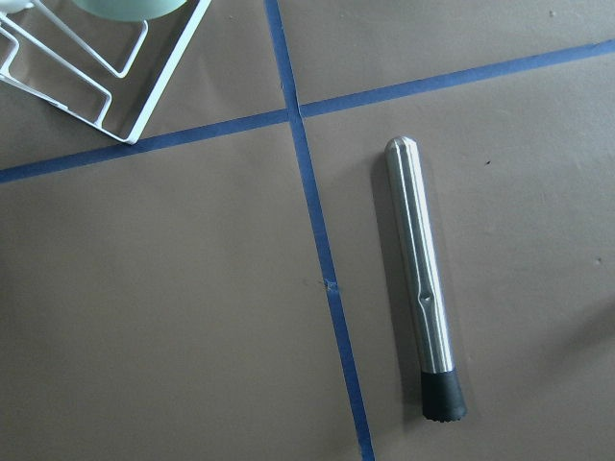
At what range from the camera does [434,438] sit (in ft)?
1.14

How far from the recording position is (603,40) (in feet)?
1.11

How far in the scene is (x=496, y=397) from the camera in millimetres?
346

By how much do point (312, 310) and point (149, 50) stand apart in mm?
230

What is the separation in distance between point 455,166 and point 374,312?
127 mm

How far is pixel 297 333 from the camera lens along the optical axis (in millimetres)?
342

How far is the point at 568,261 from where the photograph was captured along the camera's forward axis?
0.34 metres

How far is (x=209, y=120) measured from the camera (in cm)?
33.6

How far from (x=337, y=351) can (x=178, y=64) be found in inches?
9.77

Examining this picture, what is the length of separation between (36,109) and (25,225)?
8.7cm

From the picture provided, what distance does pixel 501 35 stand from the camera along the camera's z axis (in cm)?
33.6

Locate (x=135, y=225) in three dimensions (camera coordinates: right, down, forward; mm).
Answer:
(-131, -6, 338)

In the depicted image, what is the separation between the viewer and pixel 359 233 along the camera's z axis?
340 mm

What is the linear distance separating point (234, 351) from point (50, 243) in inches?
6.37

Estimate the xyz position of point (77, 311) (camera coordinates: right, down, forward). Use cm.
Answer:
(-17.5, 6.0, 33.9)

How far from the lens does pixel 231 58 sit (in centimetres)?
33.4

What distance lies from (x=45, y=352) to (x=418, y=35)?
14.62 inches

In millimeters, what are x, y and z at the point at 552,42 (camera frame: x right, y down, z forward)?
(185, -144, 337)
